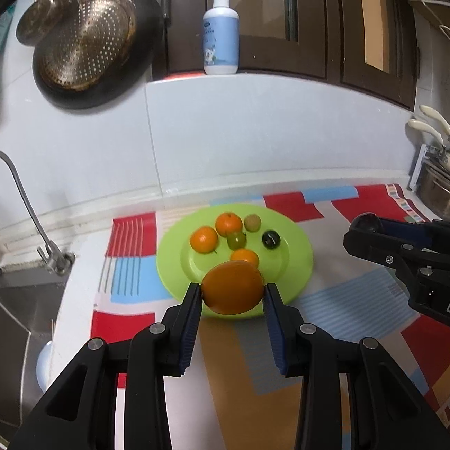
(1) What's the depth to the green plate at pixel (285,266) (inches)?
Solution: 10.9 inches
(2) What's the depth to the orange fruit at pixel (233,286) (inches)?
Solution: 4.1 inches
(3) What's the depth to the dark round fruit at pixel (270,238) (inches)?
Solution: 11.6 inches
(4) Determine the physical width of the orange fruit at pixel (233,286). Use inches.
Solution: 1.3 inches
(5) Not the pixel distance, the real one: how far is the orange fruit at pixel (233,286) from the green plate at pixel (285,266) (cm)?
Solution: 18.6 centimetres
